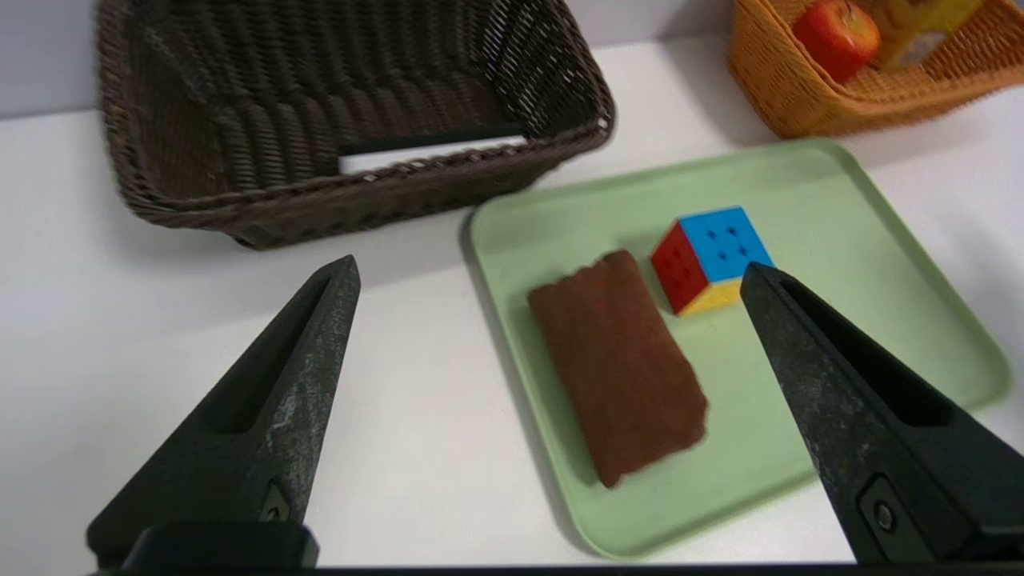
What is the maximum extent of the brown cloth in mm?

121 millimeters

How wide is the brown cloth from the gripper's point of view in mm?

73 millimeters

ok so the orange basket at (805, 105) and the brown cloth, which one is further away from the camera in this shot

the orange basket

